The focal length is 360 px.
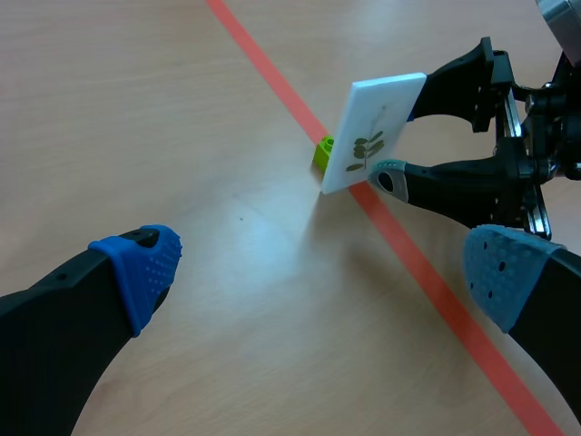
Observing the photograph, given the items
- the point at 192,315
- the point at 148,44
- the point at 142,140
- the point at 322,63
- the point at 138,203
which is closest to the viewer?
the point at 192,315

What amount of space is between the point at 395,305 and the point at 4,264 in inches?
9.44

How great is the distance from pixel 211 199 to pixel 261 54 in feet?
0.596

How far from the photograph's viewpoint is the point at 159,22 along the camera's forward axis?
350 mm

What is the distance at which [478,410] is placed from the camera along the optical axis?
0.210 m

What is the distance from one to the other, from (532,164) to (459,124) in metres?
0.185

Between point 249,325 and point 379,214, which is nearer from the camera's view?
point 249,325

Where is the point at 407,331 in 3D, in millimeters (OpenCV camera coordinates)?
(73, 69, 228)

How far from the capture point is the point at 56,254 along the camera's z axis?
0.215m

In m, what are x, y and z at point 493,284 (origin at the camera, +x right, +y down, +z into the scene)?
(0.054, 0.016, 0.096)

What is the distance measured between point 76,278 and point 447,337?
0.222 metres

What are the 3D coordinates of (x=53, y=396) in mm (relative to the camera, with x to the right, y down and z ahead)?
(-46, 33, 68)

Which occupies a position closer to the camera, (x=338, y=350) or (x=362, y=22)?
(x=338, y=350)

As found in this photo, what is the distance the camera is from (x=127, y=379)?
187mm

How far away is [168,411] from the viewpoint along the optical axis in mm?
183

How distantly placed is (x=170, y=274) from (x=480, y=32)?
517 mm

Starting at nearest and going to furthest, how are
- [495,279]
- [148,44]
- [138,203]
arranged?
[495,279]
[138,203]
[148,44]

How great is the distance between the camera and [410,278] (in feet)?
0.816

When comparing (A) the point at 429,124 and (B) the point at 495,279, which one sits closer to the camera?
(B) the point at 495,279

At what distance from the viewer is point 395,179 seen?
220 mm

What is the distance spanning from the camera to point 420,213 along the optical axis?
0.281 metres

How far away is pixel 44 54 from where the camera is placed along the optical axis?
11.82 inches

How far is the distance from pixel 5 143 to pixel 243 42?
225 millimetres
